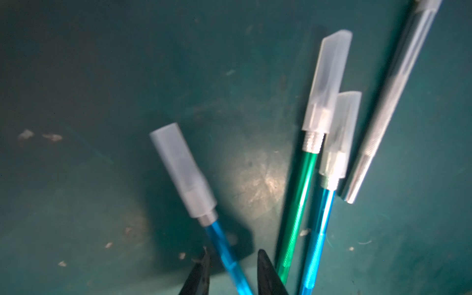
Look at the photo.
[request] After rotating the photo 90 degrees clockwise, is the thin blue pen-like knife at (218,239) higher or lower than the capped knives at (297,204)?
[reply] higher
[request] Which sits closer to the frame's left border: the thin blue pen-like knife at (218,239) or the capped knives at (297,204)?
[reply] the thin blue pen-like knife
